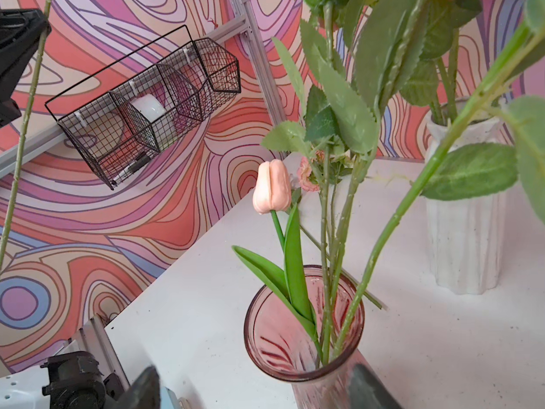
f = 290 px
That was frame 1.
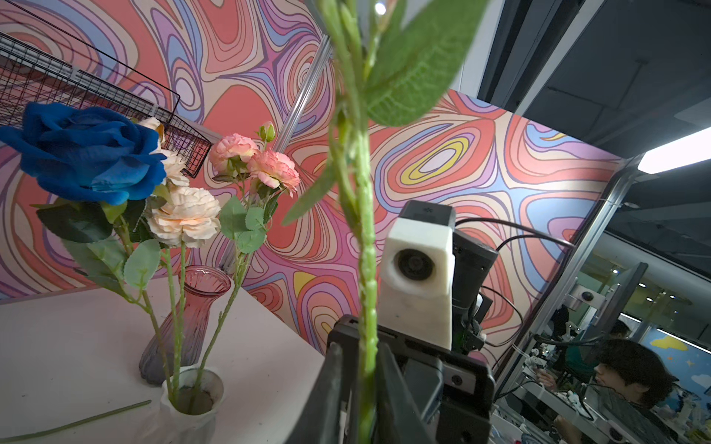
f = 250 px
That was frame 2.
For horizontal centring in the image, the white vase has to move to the right.
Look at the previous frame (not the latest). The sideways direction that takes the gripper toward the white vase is right.
